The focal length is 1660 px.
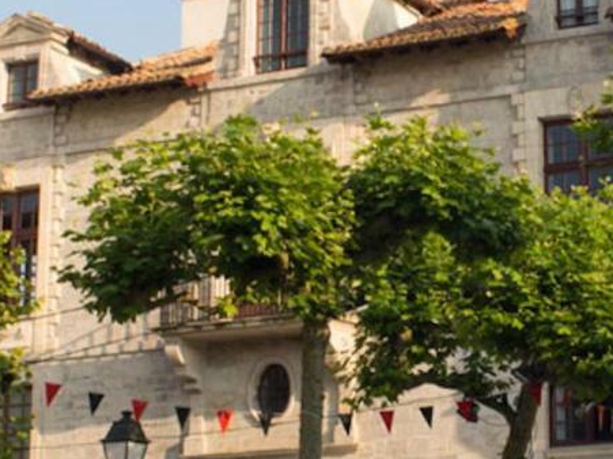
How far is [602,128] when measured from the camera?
50.1 ft

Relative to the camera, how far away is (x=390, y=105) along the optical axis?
2724 cm

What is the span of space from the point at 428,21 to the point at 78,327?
805 centimetres

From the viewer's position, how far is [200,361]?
27859mm

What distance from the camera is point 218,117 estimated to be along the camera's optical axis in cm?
2869

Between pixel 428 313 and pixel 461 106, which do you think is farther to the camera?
pixel 461 106

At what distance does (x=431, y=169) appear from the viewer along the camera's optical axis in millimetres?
16585

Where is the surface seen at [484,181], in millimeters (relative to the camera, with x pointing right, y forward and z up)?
(1834, 17112, 497)

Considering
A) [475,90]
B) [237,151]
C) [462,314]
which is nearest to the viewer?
[237,151]

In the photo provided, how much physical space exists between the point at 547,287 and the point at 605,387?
54.3 inches

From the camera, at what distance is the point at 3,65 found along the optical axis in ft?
102

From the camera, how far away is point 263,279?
16.3 m

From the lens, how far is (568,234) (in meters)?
20.4

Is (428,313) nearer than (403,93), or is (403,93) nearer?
(428,313)

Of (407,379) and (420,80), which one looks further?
(420,80)

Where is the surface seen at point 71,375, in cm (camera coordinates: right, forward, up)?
(-407, 2902, -254)

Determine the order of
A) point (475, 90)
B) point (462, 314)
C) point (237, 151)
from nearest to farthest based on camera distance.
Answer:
point (237, 151), point (462, 314), point (475, 90)

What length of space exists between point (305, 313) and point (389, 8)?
14601 mm

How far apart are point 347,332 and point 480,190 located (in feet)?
32.1

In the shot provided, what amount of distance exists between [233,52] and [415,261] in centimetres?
1003

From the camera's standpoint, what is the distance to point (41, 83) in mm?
30518

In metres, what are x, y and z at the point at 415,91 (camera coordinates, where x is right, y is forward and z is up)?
(1.78, 27.28, 2.25)

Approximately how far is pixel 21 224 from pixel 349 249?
14.7 metres
